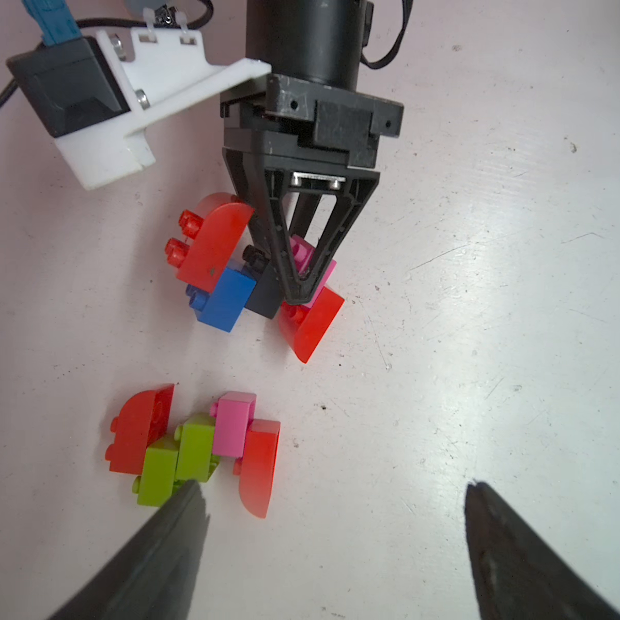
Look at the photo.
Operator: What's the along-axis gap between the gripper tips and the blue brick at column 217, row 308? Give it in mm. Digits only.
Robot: 115
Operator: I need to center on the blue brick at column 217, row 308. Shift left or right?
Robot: left
